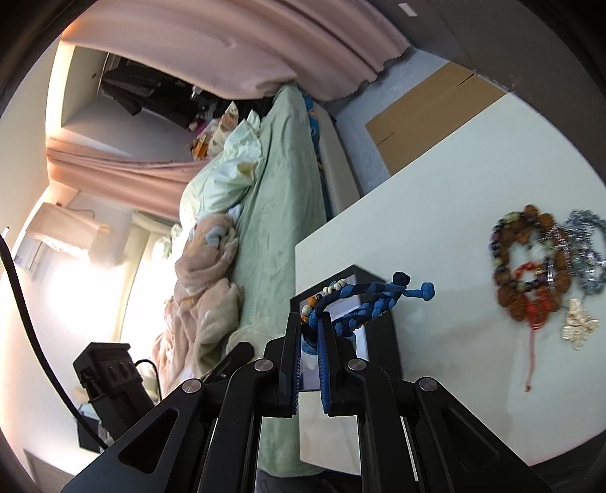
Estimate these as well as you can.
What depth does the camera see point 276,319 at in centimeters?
The depth is 40.5 cm.
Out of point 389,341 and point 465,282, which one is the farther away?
Point 389,341 is the more distant one.
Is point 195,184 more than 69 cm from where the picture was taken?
yes
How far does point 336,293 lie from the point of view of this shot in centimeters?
Somewhere near 11.7 cm.
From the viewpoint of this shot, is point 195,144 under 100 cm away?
no
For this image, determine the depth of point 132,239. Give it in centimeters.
Roughly 195.6 cm.
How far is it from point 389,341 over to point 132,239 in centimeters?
260.7 cm
